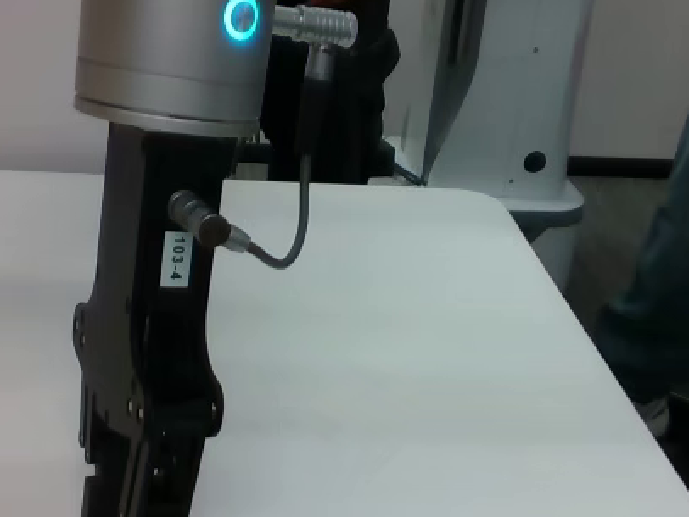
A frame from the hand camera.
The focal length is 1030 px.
Judging from the image, how far is the point at <555, 204> from the point at <41, 470>? (Unit: metres)
=> approx. 1.79m
How far is the point at <453, 516> from the point at <428, 0>? (Unit: metres)
=> approx. 1.76m
Please compare the point at <97, 224> and the point at <41, 470> and say which is nearer to the camera.
=> the point at <41, 470>
